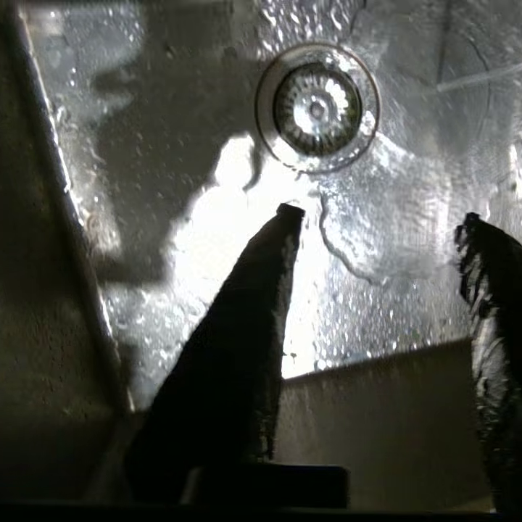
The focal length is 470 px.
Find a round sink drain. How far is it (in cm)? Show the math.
Location: (316, 93)
Opposite edges: (317, 45), (317, 172)
Apparent size = 172 - 45 = 127 px
True size ≈ 11.7 cm
Distance = focal length · true size / apparent size = 470 · 11.7 / 127 = 43.3 cm
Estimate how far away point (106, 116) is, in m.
0.41
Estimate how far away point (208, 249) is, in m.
0.47
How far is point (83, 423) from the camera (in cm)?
39.1
